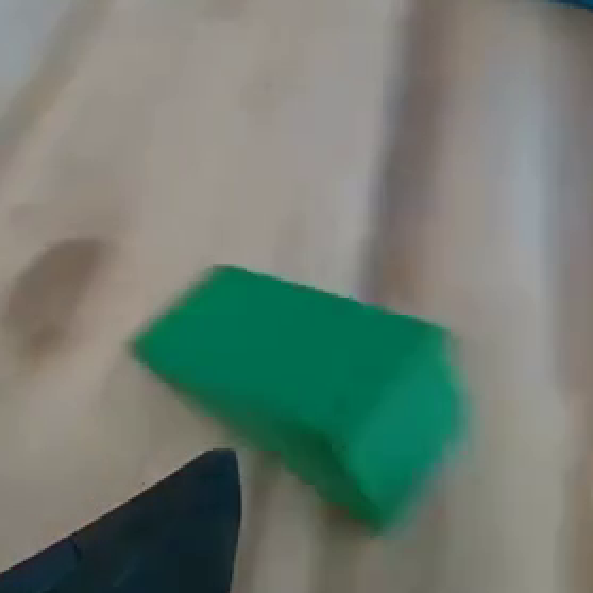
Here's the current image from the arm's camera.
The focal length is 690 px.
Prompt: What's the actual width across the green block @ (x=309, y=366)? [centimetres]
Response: 3.2 cm

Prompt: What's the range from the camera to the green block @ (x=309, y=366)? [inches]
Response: 4.7 in

